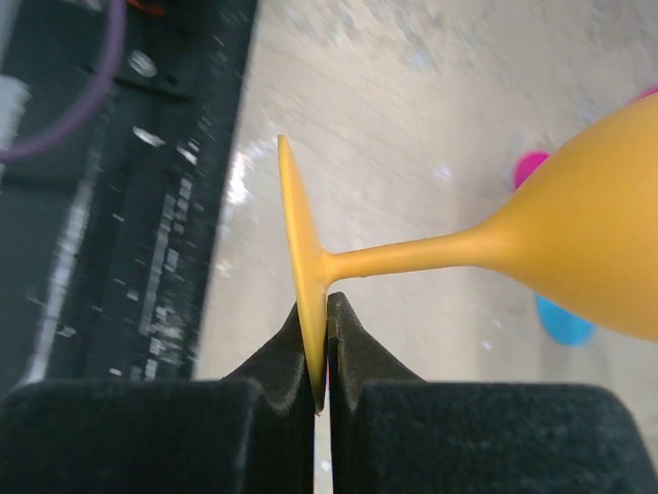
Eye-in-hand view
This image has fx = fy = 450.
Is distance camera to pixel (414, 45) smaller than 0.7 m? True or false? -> True
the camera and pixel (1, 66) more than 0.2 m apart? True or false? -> True
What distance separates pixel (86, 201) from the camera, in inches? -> Close to 11 in.
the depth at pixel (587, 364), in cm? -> The camera is 41 cm from pixel (587, 364).
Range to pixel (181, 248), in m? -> I'd say 0.30 m.
